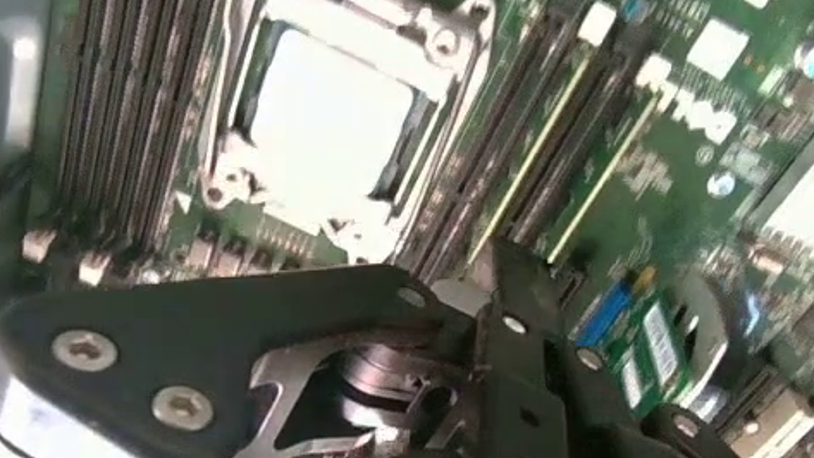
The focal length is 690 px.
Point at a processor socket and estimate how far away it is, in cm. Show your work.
Pixel: (351, 93)
Opposite edges: (233, 47), (456, 140)
Size in the image = √((456 - 233)² + (140 - 47)²) = 242 px
True size ≈ 7.3 cm
Distance = focal length × true size / size in the image = 690 × 7.3 / 242 = 20.8 cm
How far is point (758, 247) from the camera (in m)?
0.230
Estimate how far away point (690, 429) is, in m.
0.125
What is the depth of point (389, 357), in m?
0.115
